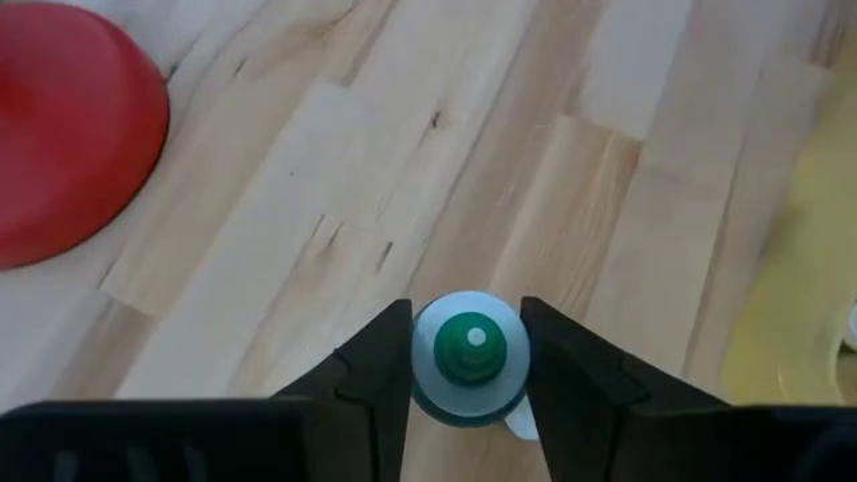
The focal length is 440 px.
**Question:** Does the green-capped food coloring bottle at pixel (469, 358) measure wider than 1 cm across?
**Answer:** Yes.

